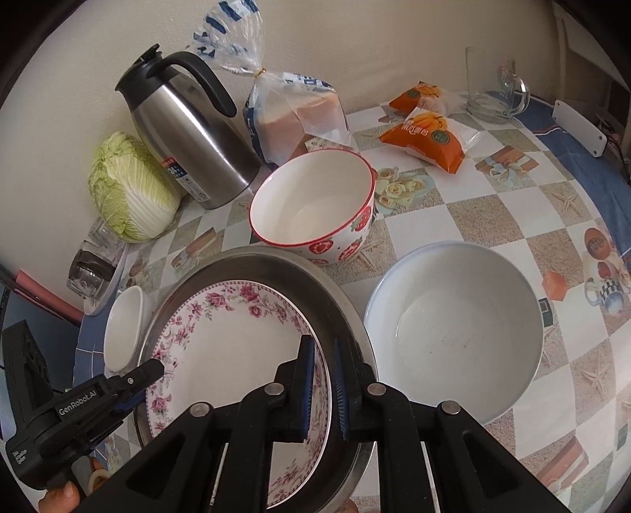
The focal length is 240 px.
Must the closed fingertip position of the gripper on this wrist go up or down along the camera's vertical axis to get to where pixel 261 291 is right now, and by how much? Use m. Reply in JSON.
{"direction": "up", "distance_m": 0.027}

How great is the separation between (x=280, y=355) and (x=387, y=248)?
131 mm

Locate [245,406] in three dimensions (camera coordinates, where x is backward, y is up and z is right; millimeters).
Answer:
(-67, -41, -23)

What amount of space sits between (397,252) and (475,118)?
0.284 m

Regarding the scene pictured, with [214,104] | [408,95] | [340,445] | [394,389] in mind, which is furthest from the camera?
[408,95]

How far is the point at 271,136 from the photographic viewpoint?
23.8 cm

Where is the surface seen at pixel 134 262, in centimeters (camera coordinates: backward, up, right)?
(-38.8, 3.2, -37.7)

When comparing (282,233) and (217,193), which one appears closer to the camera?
(282,233)

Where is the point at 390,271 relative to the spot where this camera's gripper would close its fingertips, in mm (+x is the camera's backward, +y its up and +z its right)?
(-14, 41, 42)

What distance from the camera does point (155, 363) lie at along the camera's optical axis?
16.2 cm

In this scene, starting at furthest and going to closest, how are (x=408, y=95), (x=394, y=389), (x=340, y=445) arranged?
(x=408, y=95), (x=340, y=445), (x=394, y=389)

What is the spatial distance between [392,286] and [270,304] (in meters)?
0.086

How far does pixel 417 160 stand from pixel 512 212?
0.127 meters

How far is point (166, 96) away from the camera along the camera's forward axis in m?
0.195

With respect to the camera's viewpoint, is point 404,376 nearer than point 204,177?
Yes

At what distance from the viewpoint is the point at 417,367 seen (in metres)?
0.152

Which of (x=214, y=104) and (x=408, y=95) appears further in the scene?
(x=408, y=95)

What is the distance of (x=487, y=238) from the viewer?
18.0 cm

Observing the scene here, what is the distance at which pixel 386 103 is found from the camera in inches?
13.04

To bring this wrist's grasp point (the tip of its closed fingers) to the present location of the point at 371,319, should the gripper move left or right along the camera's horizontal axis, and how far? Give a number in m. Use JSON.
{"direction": "right", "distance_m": 0.029}

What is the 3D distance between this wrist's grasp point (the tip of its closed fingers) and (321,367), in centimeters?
1.5

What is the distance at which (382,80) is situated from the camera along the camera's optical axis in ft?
1.000

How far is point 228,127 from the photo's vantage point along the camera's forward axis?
281mm

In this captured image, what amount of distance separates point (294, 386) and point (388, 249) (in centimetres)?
16.4

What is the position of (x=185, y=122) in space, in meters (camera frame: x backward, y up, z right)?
(-0.230, 0.203, -0.174)

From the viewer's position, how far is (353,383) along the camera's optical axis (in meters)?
0.081

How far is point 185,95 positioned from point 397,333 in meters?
0.360
